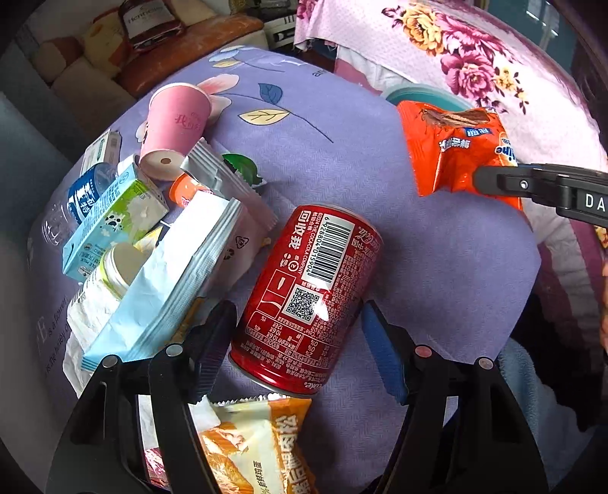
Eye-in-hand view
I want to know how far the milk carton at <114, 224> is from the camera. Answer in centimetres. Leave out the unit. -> 15
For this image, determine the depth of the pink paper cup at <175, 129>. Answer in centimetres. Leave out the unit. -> 16
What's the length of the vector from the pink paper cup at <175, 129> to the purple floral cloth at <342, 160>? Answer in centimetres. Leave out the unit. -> 15
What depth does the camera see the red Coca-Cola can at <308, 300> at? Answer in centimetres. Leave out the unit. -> 10
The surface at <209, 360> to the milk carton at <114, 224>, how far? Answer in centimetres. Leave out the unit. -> 15
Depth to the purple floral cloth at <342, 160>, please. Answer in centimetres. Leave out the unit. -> 19
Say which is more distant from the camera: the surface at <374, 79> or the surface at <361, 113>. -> surface at <374, 79>
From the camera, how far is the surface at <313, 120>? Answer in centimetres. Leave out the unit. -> 21
